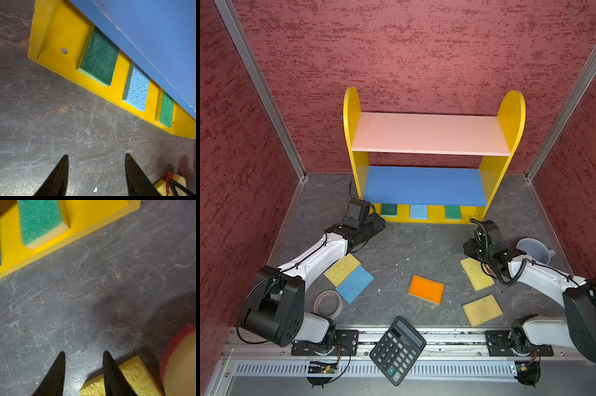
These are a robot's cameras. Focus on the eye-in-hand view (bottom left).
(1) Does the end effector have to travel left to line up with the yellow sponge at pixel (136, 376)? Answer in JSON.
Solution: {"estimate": false}
